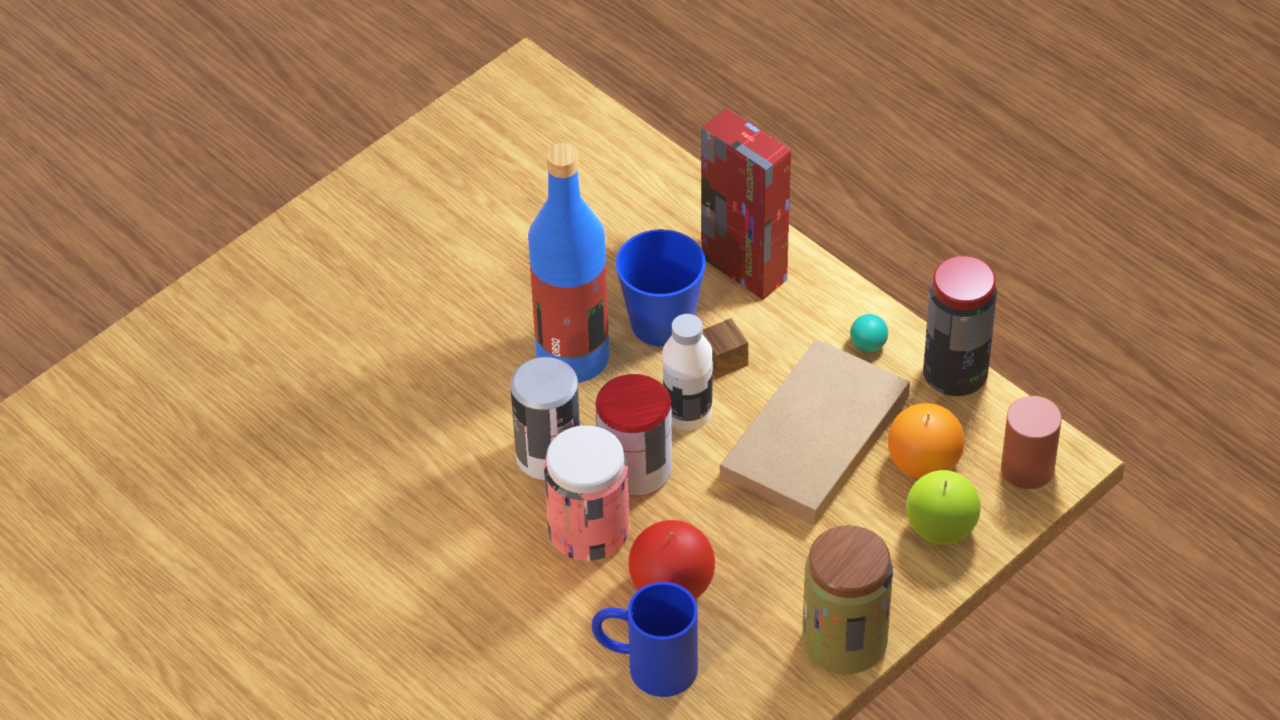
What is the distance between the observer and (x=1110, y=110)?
4602mm

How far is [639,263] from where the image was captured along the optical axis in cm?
321.5

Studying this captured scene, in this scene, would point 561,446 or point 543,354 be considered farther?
point 543,354

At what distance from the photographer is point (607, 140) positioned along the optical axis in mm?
3411

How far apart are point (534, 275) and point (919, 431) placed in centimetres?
41.2

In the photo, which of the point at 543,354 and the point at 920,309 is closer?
the point at 543,354

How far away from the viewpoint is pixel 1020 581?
13.318ft

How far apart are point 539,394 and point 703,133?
1.091 ft

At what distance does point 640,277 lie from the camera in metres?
3.227

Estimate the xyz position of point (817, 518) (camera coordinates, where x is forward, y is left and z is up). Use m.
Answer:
(3.067, -0.175, -0.157)

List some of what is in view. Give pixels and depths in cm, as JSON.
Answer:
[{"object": "mug", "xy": [657, 638], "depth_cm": 287.1}, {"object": "box", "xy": [814, 431], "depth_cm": 311.3}]

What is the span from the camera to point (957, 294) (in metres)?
3.060

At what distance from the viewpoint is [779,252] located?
10.586ft

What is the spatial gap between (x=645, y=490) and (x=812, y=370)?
22.1 centimetres

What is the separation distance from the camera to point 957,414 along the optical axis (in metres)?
3.156

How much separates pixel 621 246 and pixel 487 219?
0.708ft

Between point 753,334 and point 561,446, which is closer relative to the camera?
point 561,446

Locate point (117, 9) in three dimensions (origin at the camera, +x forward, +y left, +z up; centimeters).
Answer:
(477.7, 80.4, 53.9)
